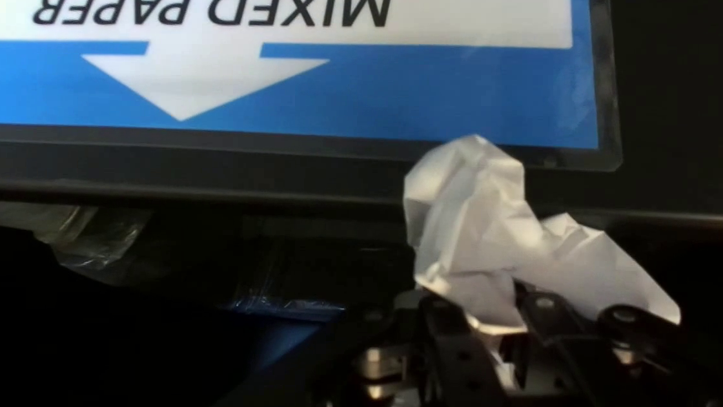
Query: Based on this photo, what's the distance between the crumpled paper at (481, 234) and the blue-and-white label at (429, 92)?
Result: ~55 mm
Query: If I'm looking through this camera, how far away is the spot at pixel (602, 55)?
Result: ~158 mm
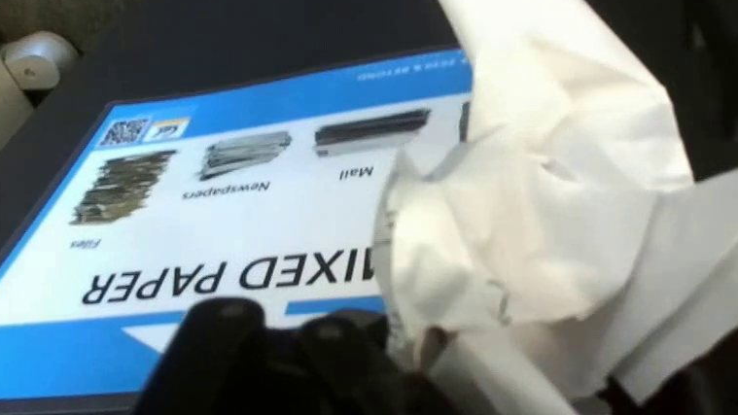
Query: Based on this photo, what's the distance between the spot at pixel (709, 85) and the label at (171, 240)?
Result: ~247 mm
Query: If I'm looking through this camera, how far away is the label at (171, 240)?
Result: ~326 mm
